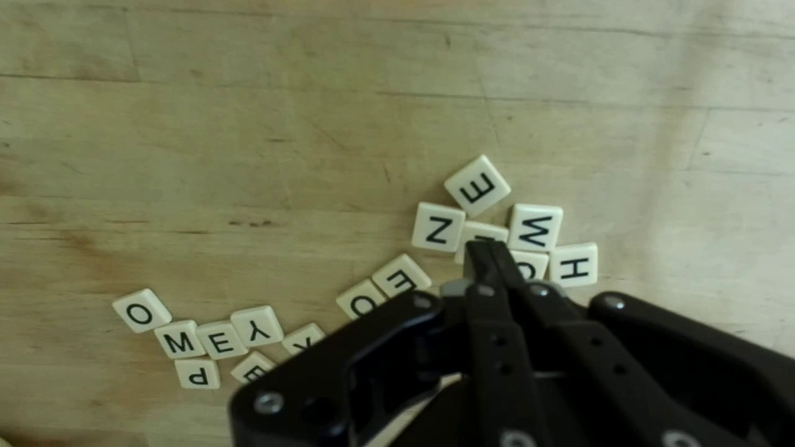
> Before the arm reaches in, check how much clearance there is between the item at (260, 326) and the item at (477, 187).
3.8 inches
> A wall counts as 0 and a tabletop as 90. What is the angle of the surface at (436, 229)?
90°
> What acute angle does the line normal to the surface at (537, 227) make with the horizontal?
88°
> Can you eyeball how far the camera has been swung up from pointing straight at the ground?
28°
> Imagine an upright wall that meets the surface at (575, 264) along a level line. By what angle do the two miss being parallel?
88°
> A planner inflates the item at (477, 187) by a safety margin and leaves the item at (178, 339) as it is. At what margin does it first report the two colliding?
5.1 inches
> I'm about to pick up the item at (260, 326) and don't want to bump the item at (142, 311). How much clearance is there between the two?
1.1 inches
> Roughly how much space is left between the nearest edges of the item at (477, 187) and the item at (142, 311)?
5.4 inches
